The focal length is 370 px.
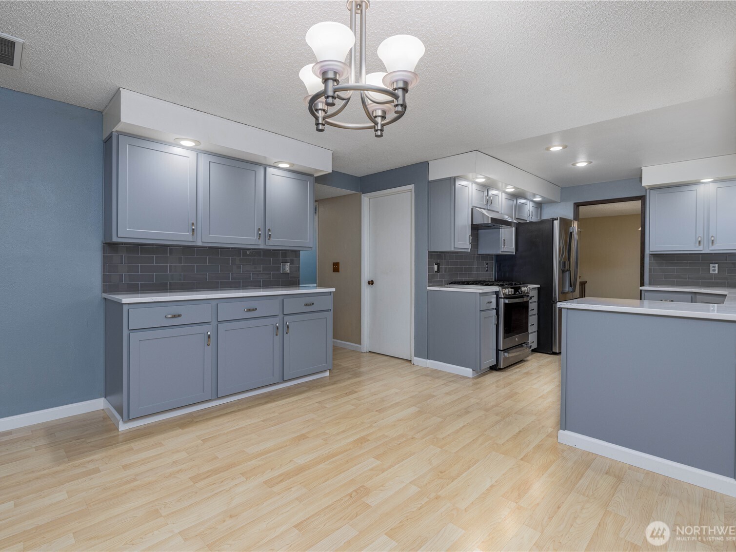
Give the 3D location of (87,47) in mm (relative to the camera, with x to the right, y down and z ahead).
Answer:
(-1587, -1288, 2013)

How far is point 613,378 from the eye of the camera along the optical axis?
92.0 inches

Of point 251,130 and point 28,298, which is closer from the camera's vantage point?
point 28,298

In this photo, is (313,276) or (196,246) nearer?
(196,246)

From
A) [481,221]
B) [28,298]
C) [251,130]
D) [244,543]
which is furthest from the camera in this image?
[481,221]

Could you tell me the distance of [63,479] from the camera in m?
1.94

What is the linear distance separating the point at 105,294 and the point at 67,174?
957 mm

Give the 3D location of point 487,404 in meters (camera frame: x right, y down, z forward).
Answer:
(1.02, 1.10, 3.24)

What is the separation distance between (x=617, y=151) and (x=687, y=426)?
310 cm

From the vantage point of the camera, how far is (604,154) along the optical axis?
423cm

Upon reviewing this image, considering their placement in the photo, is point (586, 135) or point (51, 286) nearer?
point (51, 286)

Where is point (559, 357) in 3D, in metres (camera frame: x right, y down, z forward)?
(2.58, 1.10, 5.16)

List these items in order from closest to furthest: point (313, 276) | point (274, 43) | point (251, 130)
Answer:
point (274, 43) → point (251, 130) → point (313, 276)

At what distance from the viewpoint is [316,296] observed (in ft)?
12.1

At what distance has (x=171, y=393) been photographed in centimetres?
270

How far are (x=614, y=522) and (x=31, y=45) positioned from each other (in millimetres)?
3863

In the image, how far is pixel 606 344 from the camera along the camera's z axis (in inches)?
93.1

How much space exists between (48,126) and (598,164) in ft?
18.1

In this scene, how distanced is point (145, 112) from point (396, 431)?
2.89 meters

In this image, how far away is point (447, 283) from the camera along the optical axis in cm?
479

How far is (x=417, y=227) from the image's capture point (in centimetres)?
444

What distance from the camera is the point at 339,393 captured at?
3393 mm

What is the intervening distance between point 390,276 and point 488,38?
3.06 m
